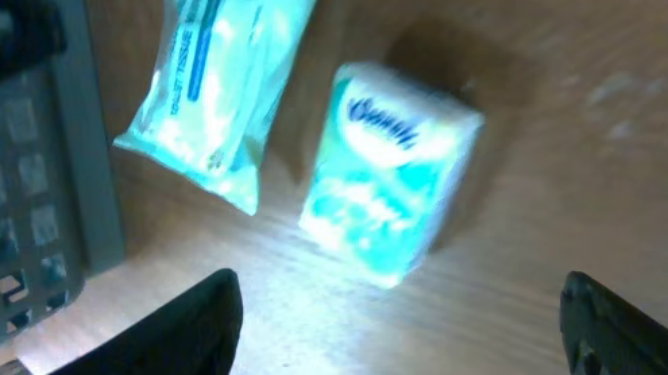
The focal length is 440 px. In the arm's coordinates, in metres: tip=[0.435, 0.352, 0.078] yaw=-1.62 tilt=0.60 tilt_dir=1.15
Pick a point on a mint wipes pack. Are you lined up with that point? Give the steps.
Mint wipes pack: pixel (400, 130)
Where the gripper would land if lowered vertically: (517, 187)
Offset right in the image ≈ -0.032 m
Offset up in the image ≈ 0.023 m
Image right, in the arm's axes = (cos(yaw), sin(yaw)) = (cos(-1.62), sin(-1.62)) = (-0.049, -0.999)
Image up, in the arm's axes = (-sin(yaw), cos(yaw)) = (0.999, -0.049)
Move = offset right * image right + offset up * image up = -0.032 * (-0.049, -0.999) + 0.023 * (0.999, -0.049) = (0.025, 0.031) m
Target = tip + move = (0.435, 0.352) + (0.025, 0.031) = (0.460, 0.383) m
Length of the move = sqrt(0.025^2 + 0.031^2) = 0.040 m
Lined up (within 0.02 m)? 0.040 >= 0.02, so no
